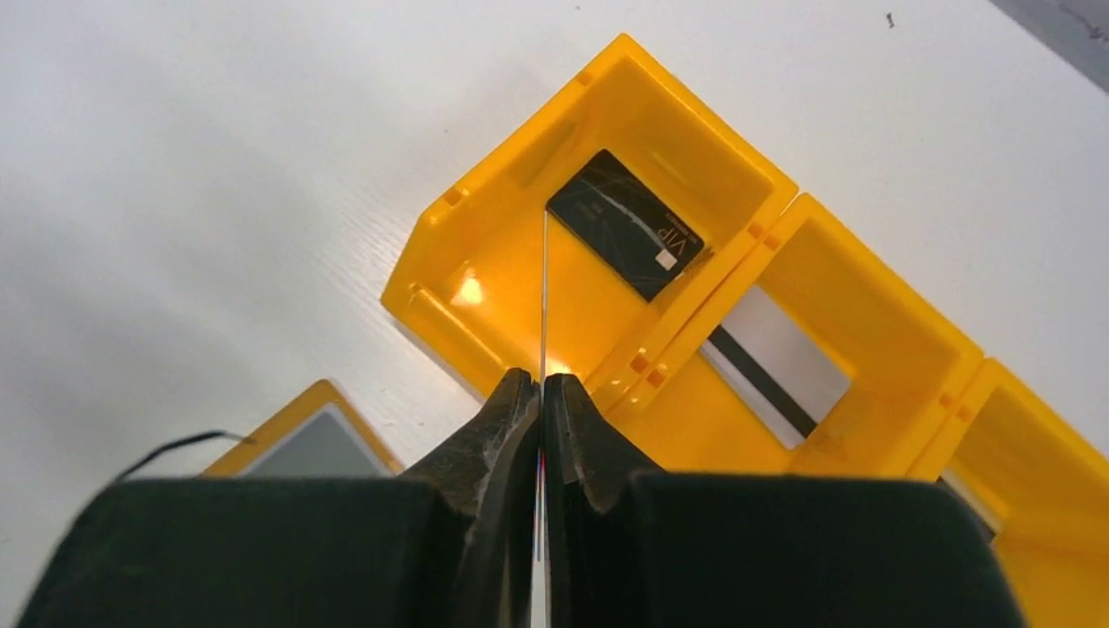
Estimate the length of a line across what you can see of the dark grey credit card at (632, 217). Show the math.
Actual size ~ 5.1 cm
Opposite edges: (598, 254), (654, 195)
Size in pixels = sqrt((654 - 598)**2 + (254 - 195)**2) = 81 px
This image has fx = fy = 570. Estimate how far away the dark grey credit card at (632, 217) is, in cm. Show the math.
Distance = focal length * actual size / size in pixels = 570 * 5.1 / 81 = 35.9 cm
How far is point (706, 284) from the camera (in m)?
0.263
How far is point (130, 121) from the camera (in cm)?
32.4
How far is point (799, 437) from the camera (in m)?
0.330
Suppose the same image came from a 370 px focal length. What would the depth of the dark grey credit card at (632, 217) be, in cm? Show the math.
Distance = focal length * actual size / size in pixels = 370 * 5.1 / 81 = 23.3 cm
